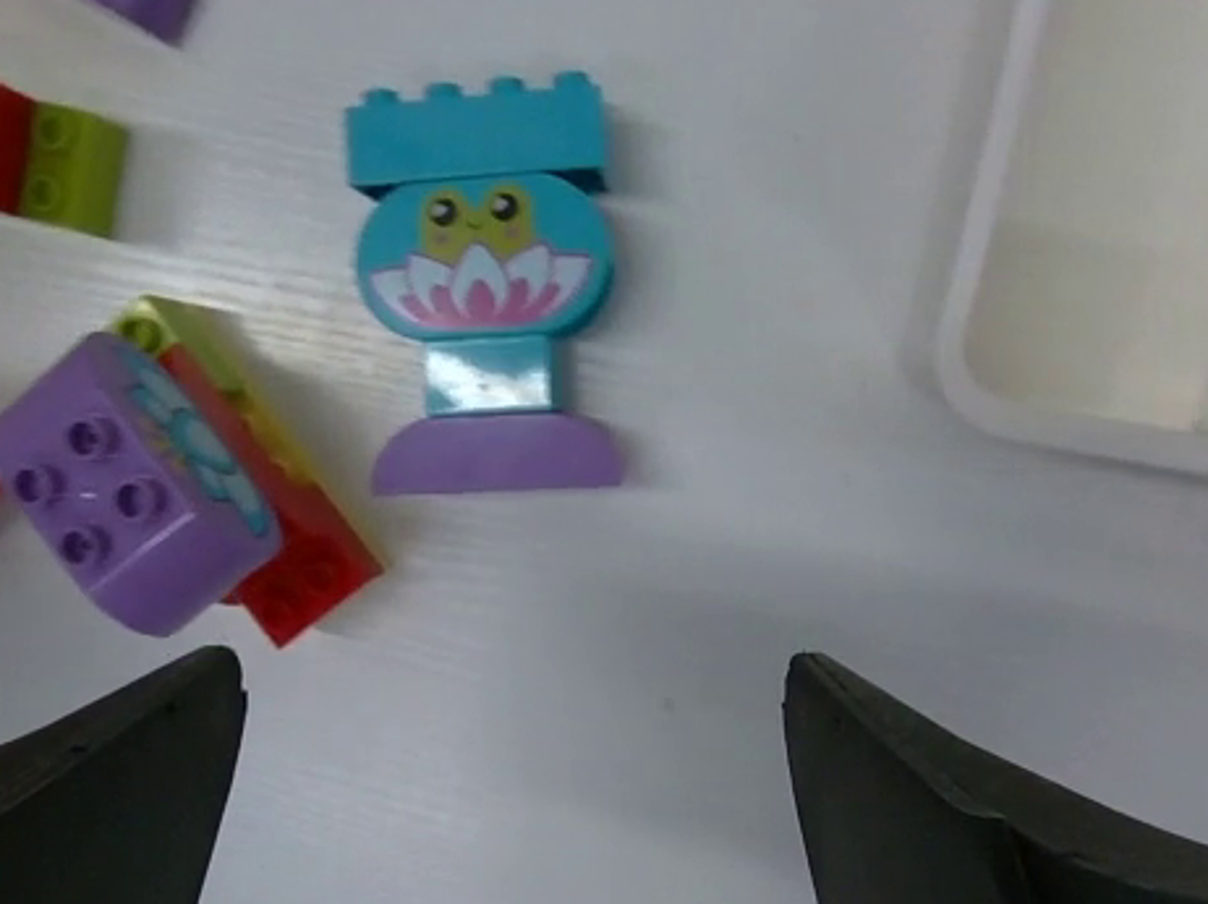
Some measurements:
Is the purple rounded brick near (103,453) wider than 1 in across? Yes
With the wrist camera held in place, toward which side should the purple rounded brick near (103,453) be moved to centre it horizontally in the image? right
